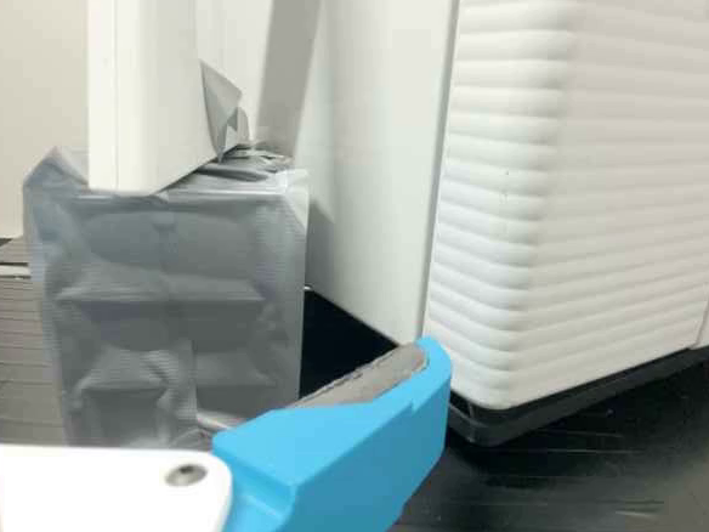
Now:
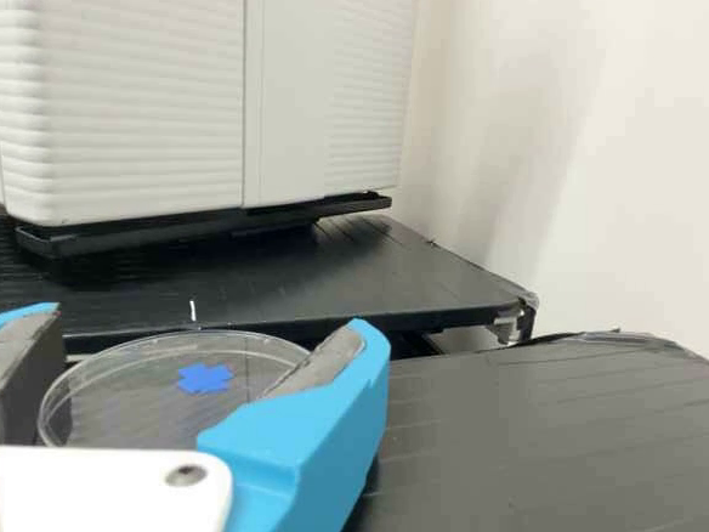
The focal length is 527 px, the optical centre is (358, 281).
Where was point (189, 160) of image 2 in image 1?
[660, 297]
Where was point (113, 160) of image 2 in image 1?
[582, 315]
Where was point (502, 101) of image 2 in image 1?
out of view
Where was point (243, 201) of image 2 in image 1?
[698, 338]
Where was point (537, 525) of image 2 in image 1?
out of view
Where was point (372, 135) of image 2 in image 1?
out of view
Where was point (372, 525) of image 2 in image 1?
out of view
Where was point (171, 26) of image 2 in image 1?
[695, 109]
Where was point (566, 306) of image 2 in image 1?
out of view
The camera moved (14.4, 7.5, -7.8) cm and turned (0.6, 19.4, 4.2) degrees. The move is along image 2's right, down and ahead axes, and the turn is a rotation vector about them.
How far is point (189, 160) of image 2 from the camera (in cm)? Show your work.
In image 1: (660, 297)
Lens distortion: small
With the camera's turn undone = (660, 297) rotated by (-0.6, -19.4, -4.2) degrees = (456, 287)
Parallax in x = 456 - 189 = 267 px
Pixels from centre = 456 - 358 = 98 px
Depth = (focal length * move right - pixels from centre * move ahead) / parallax = (527 * 14.4 - 98 * (-7.8)) / 267 = (7588.8 - (-764.4)) / 267 = 8353.2 / 267 = 31.3 cm
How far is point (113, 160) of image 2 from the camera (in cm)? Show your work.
In image 1: (582, 315)
Lens distortion: small
With the camera's turn undone = (582, 315) rotated by (-0.6, -19.4, -4.2) degrees = (394, 309)
Parallax in x = 394 - 113 = 281 px
Pixels from centre = 394 - 358 = 36 px
Depth = (focal length * move right - pixels from centre * move ahead) / parallax = (527 * 14.4 - 36 * (-7.8)) / 281 = (7588.8 - (-280.8)) / 281 = 7869.6 / 281 = 28.0 cm
